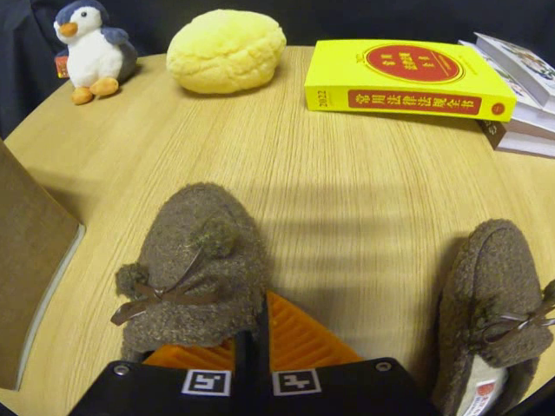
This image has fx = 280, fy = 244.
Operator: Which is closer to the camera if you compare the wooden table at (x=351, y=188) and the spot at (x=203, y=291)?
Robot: spot at (x=203, y=291)
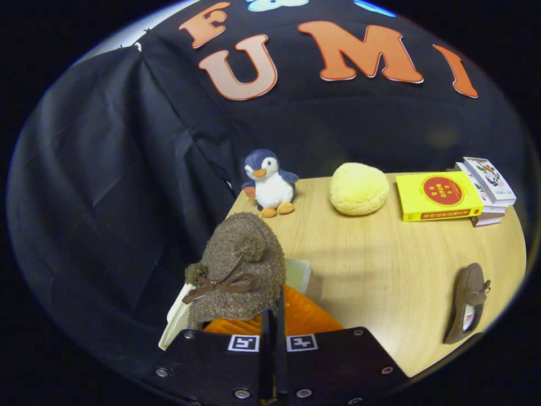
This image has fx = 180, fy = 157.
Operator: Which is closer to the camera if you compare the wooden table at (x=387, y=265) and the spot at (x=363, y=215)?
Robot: wooden table at (x=387, y=265)
